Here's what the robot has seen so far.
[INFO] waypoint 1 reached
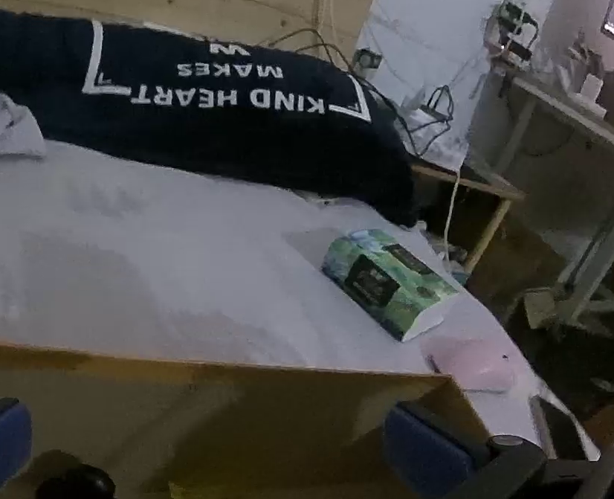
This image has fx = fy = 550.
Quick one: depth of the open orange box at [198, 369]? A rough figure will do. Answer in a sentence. The camera is 265 millimeters from the open orange box at [198, 369].
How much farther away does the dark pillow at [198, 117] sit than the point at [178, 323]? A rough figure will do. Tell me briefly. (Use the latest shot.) Roughly 275 millimeters.
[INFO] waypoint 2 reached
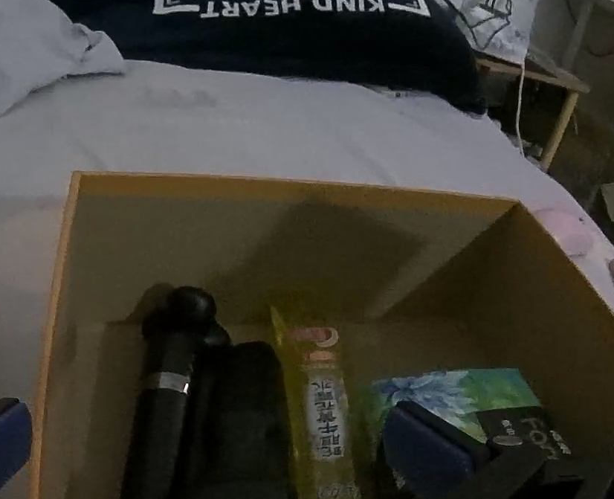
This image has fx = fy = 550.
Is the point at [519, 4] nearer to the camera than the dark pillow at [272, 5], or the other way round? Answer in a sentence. The dark pillow at [272, 5] is closer to the camera.
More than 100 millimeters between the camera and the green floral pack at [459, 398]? yes
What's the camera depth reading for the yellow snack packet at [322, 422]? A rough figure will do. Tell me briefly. Depth: 277 millimeters.
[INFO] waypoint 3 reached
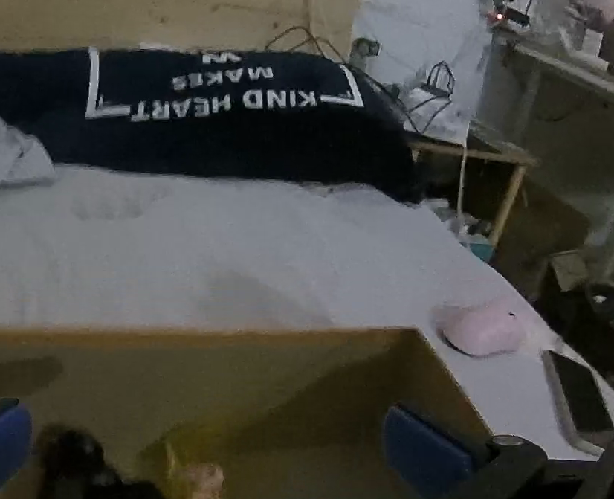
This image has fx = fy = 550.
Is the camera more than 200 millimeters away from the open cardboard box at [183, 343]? yes
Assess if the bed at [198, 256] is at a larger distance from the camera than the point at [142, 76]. no
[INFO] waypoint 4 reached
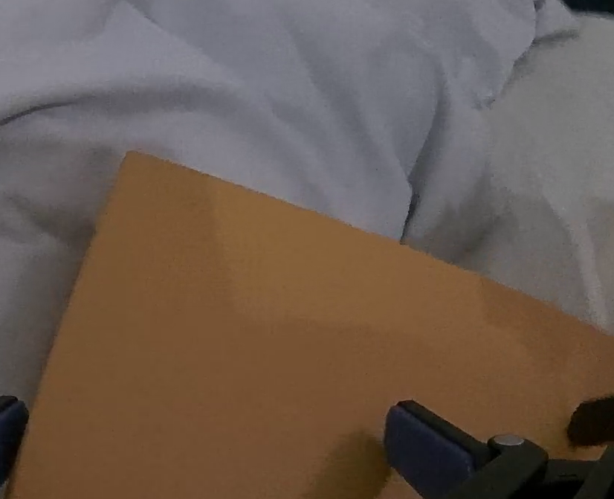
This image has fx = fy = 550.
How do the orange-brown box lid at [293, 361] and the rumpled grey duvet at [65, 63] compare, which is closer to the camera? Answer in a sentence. Pretty sure it's the orange-brown box lid.
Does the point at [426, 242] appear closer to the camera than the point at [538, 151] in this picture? yes
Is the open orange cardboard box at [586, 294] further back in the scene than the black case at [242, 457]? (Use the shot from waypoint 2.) yes
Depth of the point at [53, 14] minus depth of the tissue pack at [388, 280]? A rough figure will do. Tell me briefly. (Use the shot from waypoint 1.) Around 252 millimeters, I think.
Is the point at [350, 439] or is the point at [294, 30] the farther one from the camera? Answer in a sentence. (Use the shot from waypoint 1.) The point at [294, 30] is deeper.
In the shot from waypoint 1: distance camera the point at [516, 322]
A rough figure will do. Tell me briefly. Around 1306 millimeters.
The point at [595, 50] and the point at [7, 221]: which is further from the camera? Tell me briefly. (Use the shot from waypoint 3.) Probably the point at [595, 50].
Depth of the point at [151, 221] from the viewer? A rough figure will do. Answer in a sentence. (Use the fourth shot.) It's about 165 millimeters away.
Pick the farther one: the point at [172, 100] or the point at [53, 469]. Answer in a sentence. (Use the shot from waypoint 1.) My answer is the point at [172, 100].
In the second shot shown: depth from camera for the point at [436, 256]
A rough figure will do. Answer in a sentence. I'd say 372 millimeters.
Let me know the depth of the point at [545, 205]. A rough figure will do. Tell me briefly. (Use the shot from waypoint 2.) 671 millimeters or so.
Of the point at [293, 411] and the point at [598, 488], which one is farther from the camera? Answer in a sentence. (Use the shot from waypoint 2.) The point at [293, 411] is more distant.
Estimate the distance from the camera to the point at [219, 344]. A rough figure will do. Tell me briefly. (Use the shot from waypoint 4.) Looks like 147 millimeters.
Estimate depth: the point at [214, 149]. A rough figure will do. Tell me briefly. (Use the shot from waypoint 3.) 783 millimeters, roughly.
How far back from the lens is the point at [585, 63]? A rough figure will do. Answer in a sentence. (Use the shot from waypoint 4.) The point at [585, 63] sits about 531 millimeters away.
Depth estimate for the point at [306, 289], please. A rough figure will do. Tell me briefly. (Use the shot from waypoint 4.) Around 172 millimeters.
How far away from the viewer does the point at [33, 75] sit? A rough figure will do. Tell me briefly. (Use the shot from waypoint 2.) Maybe 564 millimeters.
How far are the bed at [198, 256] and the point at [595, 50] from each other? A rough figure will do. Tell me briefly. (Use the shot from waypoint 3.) Just about 1191 millimeters.
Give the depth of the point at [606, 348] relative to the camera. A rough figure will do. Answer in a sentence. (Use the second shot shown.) It's 279 millimeters away.
